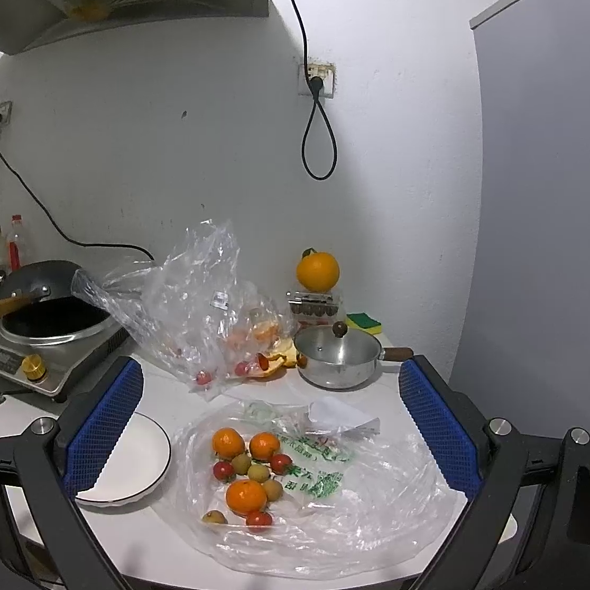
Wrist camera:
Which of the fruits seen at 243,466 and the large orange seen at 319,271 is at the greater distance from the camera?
The large orange.
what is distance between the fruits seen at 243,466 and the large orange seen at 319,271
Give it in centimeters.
Straight line: 44.4 cm.
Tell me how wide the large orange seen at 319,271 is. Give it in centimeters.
Best guess: 9.7 cm.
